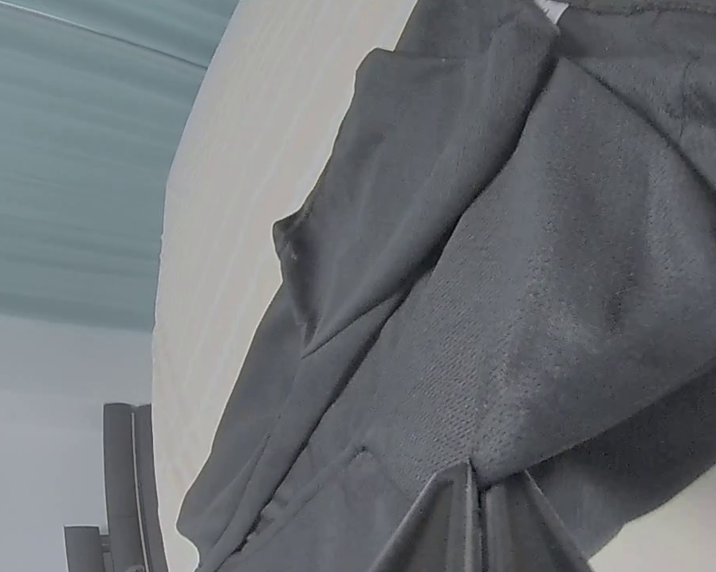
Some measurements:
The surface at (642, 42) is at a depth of 4 inches.
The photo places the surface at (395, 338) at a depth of 7 inches.
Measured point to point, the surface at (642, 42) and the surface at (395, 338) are 6 inches apart.
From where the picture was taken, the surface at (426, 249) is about 6 inches away.
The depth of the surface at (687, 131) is 3 inches.
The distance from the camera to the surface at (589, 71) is 4 inches.
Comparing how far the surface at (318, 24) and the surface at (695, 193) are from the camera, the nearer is the surface at (695, 193).
